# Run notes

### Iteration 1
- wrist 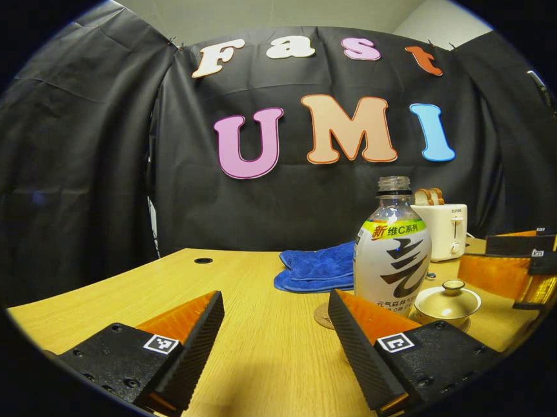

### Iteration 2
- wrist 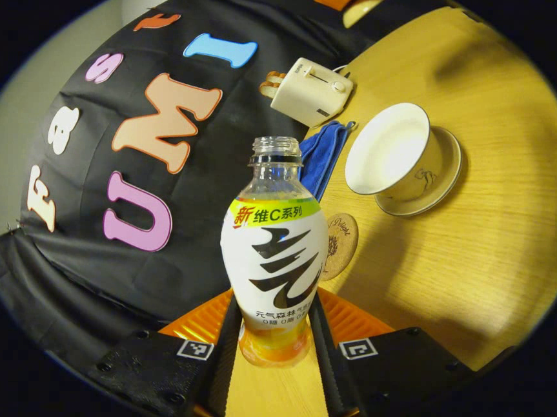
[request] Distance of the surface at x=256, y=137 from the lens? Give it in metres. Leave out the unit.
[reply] 0.638
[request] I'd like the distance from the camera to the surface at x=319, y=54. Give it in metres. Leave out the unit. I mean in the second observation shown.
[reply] 0.614
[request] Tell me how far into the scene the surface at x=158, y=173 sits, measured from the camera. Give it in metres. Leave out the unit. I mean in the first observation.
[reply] 0.647
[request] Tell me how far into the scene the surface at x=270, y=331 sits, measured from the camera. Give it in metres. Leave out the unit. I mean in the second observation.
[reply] 0.102
